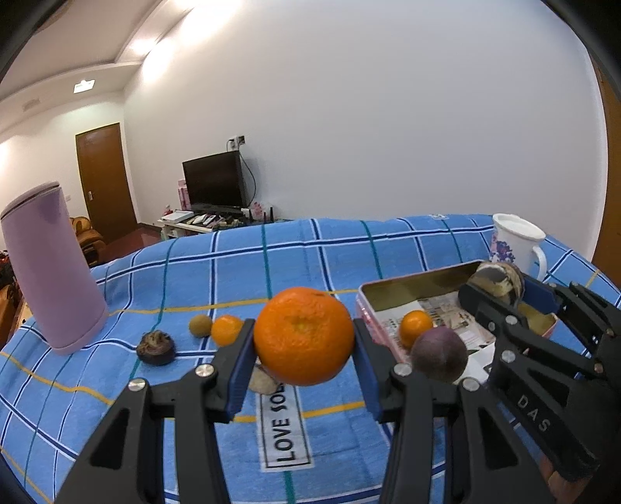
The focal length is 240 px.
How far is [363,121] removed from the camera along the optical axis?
1.10 metres

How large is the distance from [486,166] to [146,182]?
3868 mm

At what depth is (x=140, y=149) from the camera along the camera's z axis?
2602mm

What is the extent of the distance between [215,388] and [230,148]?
194.0 centimetres

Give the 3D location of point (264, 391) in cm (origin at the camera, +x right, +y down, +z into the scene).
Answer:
(-3.3, 10.7, 17.9)

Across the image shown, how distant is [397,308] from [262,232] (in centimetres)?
22.2

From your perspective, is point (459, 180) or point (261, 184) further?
point (261, 184)

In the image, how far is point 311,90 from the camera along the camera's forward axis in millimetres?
1157

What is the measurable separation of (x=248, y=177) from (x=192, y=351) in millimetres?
1712

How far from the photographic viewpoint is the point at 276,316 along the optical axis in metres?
0.10

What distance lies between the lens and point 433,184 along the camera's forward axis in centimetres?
105.5

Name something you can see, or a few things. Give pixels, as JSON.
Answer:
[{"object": "bottle", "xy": [51, 267]}, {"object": "tin", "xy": [372, 298]}]

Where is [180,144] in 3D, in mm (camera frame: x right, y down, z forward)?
(-1310, -1286, 2033)

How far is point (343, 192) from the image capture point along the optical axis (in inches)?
54.00

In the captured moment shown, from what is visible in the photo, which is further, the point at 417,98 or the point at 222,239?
the point at 417,98

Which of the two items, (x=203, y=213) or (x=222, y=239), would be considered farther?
(x=203, y=213)

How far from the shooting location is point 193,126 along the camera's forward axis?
1821mm

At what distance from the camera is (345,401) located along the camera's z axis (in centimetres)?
17.1
